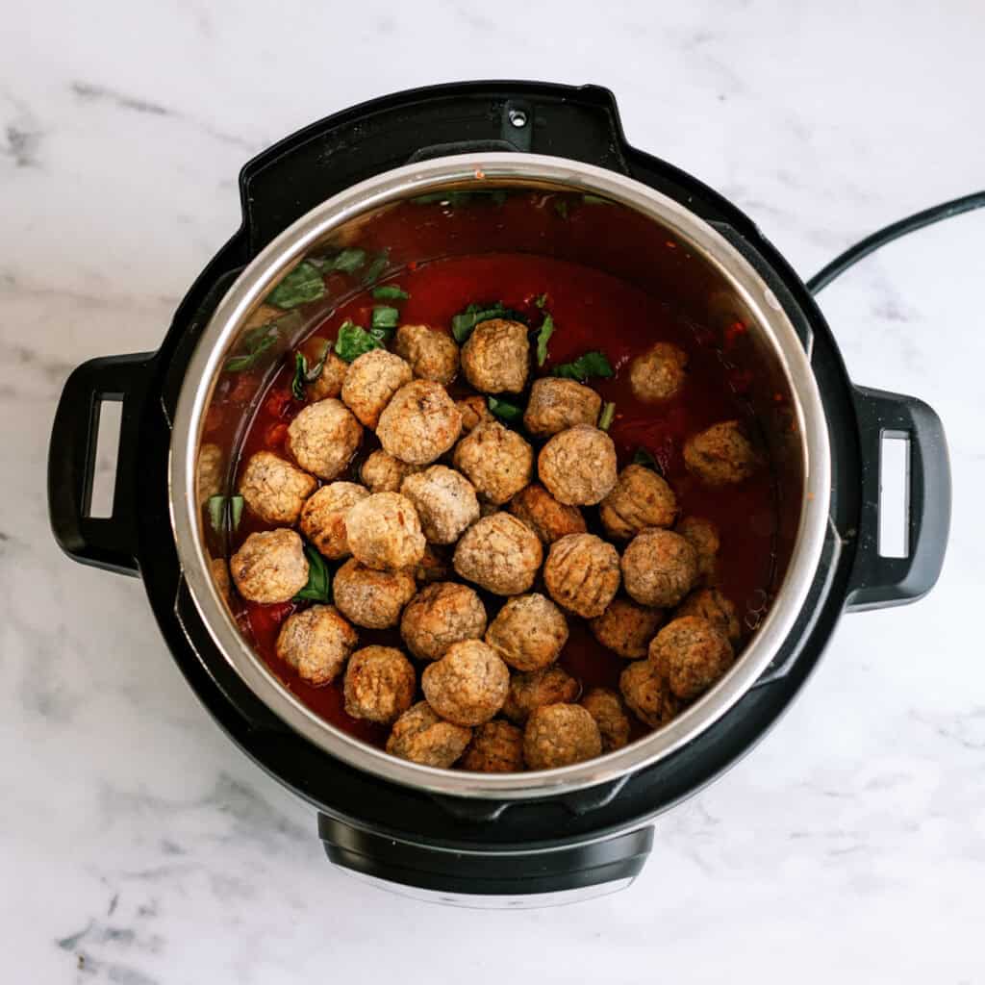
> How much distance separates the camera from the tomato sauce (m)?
around 0.677 meters
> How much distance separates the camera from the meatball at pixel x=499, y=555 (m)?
around 0.643 meters
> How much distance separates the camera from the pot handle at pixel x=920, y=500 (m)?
around 0.630 meters
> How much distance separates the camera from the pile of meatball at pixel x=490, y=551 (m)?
around 0.644 meters
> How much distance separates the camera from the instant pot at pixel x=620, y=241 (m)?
around 0.655 meters
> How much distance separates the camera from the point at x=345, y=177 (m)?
around 0.629 meters
